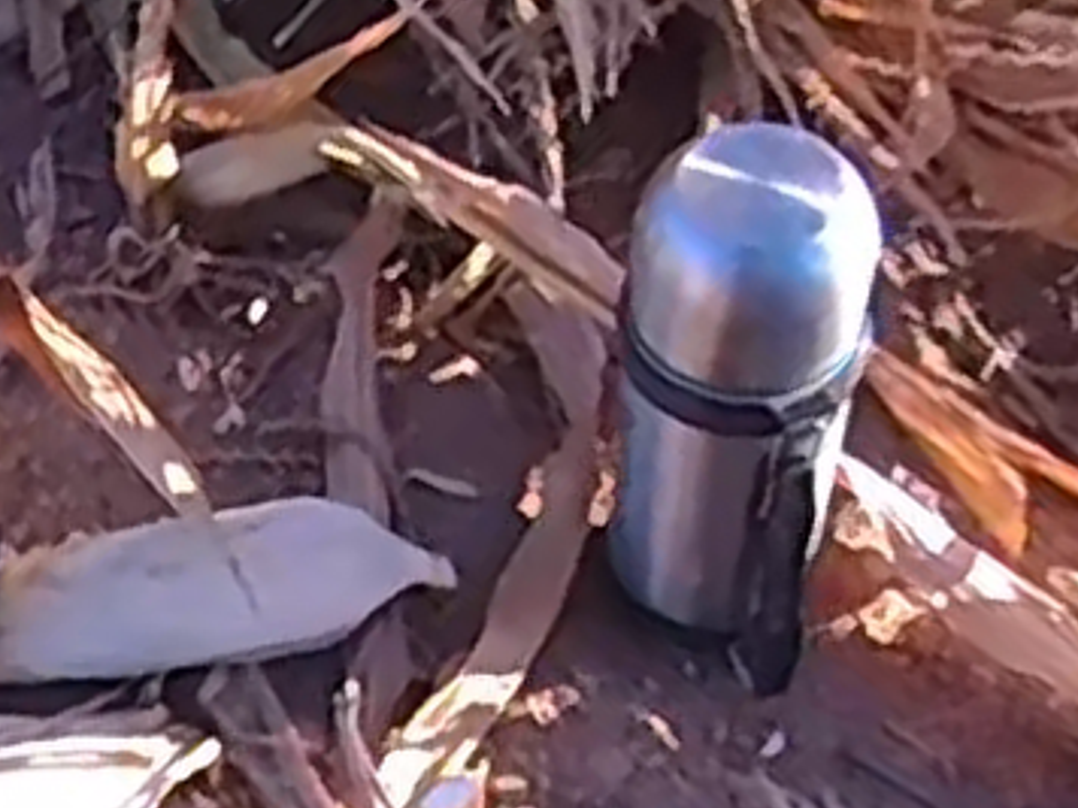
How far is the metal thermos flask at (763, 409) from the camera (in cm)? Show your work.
Opposite edges: (821, 137), (741, 677)
True size ≈ 22.9 cm
Size in the image = sqrt((821 - 741)^2 + (677 - 137)^2) = 546 px
Focal length ≈ 1900 px
Depth = focal length * true size / size in the image = 1900 * 22.9 / 546 = 79.7 cm
